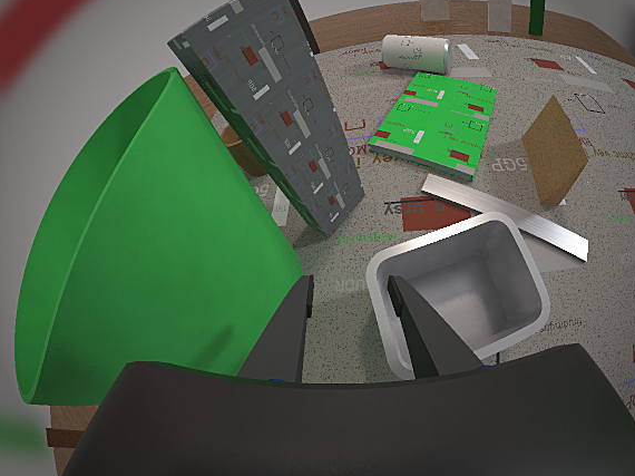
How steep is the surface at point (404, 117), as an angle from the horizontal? Roughly 0 deg
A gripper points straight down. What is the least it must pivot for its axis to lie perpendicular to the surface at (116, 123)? Roughly 84 deg
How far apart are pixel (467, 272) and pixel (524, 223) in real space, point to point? Roughly 9 cm
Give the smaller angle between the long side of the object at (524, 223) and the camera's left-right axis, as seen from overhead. Roughly 34 deg
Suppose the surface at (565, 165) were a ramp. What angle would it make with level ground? Roughly 71 deg
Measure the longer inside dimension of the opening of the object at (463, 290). Roughly 10 cm
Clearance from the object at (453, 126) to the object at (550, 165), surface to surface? Roughly 5 cm
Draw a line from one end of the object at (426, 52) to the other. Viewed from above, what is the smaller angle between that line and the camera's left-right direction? Roughly 32 deg
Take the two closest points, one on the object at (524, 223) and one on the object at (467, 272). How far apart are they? Roughly 4 cm
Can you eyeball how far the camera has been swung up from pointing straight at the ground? Roughly 33 deg
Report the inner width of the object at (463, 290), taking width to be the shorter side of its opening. Roughly 8 cm
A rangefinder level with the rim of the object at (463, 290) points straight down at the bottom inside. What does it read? Roughly 7 cm
